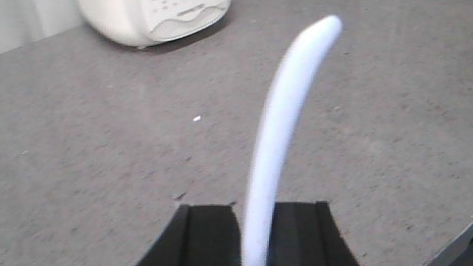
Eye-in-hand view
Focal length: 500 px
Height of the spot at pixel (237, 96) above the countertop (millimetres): 0
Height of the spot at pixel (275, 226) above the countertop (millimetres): 285
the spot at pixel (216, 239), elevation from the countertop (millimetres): 285
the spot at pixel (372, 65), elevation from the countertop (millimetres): 0
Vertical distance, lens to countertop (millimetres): 366
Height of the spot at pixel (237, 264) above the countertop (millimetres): 287
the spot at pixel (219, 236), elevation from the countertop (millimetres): 285
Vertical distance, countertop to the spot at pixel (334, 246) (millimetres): 286
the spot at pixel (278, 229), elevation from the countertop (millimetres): 285
